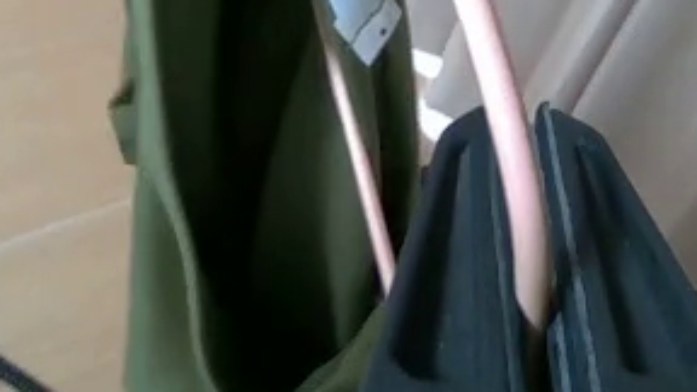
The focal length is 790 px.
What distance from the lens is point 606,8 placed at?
86.6 cm

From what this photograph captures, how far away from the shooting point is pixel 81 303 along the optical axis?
3.735ft

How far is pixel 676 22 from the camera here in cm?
78.9

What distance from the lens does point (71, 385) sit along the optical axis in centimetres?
108.4
